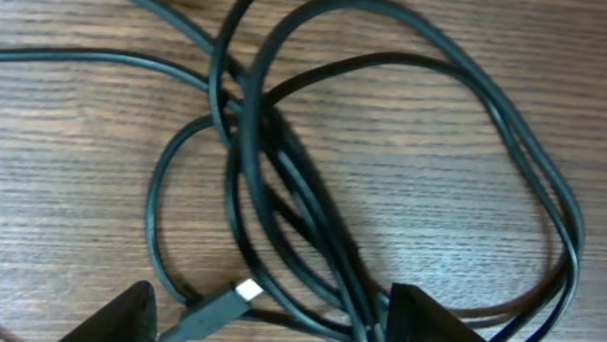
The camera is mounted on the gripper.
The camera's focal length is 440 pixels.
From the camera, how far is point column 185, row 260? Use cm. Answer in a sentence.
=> The z-distance from the camera to point column 185, row 260 is 15 cm.
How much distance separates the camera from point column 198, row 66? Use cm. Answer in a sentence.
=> Point column 198, row 66 is at a depth of 13 cm.
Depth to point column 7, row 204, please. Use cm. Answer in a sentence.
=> Seen from the camera, point column 7, row 204 lies at a depth of 13 cm.
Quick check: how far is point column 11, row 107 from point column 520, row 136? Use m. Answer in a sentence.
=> distance from point column 11, row 107 to point column 520, row 136 is roughly 0.17 m
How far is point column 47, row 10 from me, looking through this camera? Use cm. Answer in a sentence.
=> The camera is separated from point column 47, row 10 by 12 cm.
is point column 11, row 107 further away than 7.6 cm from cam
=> Yes.
